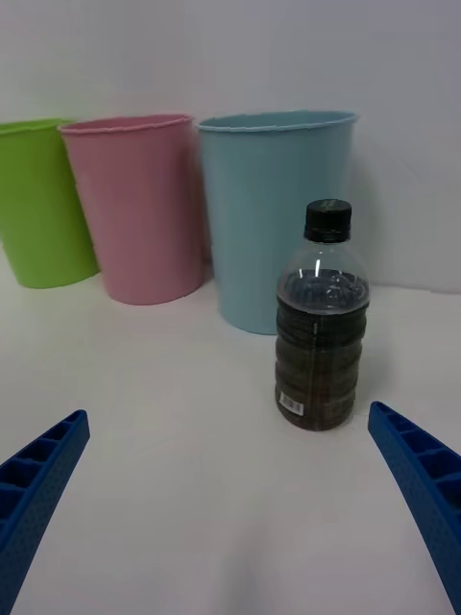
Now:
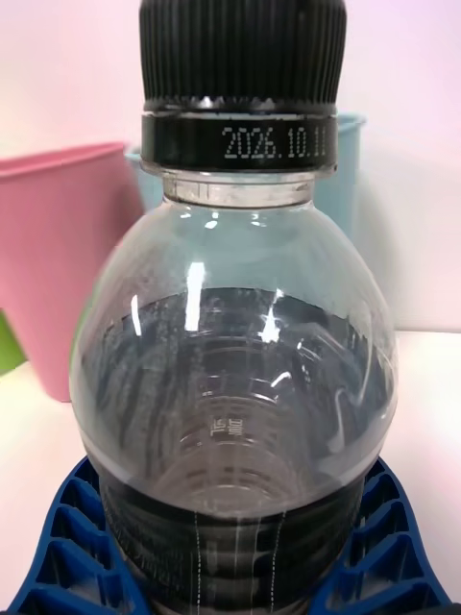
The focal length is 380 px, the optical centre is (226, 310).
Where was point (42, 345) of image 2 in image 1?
[111, 253]
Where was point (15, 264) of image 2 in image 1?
[105, 190]
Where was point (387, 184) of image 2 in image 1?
[380, 165]
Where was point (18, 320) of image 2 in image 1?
[97, 233]
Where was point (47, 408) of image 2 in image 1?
[106, 304]
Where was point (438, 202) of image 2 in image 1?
[416, 183]
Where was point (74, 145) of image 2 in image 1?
[148, 109]
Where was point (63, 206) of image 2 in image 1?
[144, 152]
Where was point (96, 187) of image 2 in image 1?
[167, 142]
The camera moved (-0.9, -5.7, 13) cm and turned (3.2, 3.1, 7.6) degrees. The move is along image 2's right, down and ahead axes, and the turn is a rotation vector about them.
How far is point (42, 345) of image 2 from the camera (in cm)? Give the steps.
Match in image 1: (111, 253)
Lens distortion: small
With the camera's turn undone = (111, 253) rotated by (-3.2, -3.1, -7.6) degrees = (84, 291)
Parallax in y = 291 - 345 = -54 px
Pixels from centre = 291 - 310 = -19 px
Depth = (focal length * move down - pixels from centre * move ahead) / parallax = (380 * (-5.7) - (-19) * 13) / (-54) = (-2166 - (-247)) / (-54) = -1919 / (-54) = 35.5 cm
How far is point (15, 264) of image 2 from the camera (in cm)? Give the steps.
Match in image 1: (105, 190)
Lens distortion: small
With the camera's turn undone = (105, 190) rotated by (-3.2, -3.1, -7.6) degrees = (70, 229)
Parallax in x = 70 - 15 = 55 px
Pixels from centre = 70 - 226 = -156 px
Depth = (focal length * move right - pixels from centre * move ahead) / parallax = (380 * (-0.9) - (-156) * 13) / 55 = (-342 - (-2028)) / 55 = 1686 / 55 = 30.7 cm
